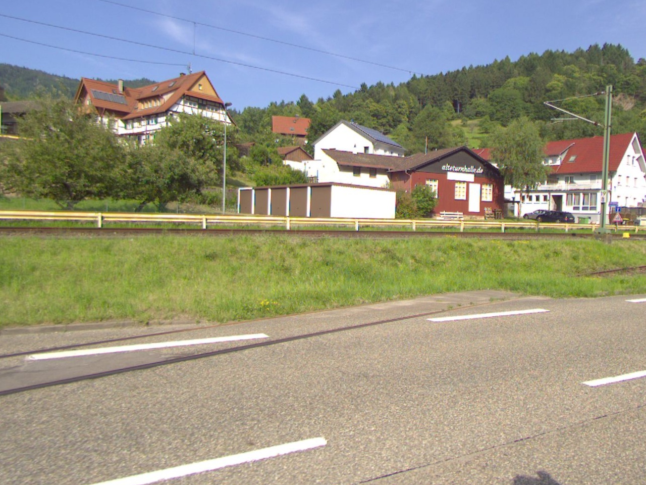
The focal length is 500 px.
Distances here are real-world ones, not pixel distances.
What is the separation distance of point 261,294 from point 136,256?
3.26 m

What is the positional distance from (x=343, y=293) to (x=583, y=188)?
199 ft

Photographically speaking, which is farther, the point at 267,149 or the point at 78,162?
the point at 267,149

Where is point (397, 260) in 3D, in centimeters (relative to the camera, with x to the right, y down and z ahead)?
(221, 50, 1451)

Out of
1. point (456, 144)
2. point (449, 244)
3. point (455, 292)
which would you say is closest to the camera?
point (455, 292)

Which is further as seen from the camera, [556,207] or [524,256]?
[556,207]

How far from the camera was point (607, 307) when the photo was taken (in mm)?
9944

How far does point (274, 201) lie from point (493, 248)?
80.6 feet

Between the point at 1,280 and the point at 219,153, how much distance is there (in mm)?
38775

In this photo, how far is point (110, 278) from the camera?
953cm

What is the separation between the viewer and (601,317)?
29.4 ft

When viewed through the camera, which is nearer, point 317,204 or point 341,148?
point 317,204

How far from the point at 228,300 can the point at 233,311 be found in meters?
0.40

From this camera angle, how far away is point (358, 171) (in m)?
54.3

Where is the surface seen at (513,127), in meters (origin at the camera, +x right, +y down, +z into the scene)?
(20.74, -12.01, 52.66)

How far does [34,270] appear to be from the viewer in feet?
30.6

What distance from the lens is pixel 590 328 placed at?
7.84m

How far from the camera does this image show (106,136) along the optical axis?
25.8 metres

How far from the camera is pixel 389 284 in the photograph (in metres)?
11.5

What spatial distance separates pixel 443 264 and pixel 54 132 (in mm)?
20109

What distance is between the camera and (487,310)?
929cm

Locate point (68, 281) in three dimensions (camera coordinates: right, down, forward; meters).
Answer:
(-4.39, 0.65, 8.91)

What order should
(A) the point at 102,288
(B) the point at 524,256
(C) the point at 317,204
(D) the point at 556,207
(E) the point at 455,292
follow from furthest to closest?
(D) the point at 556,207 → (C) the point at 317,204 → (B) the point at 524,256 → (E) the point at 455,292 → (A) the point at 102,288
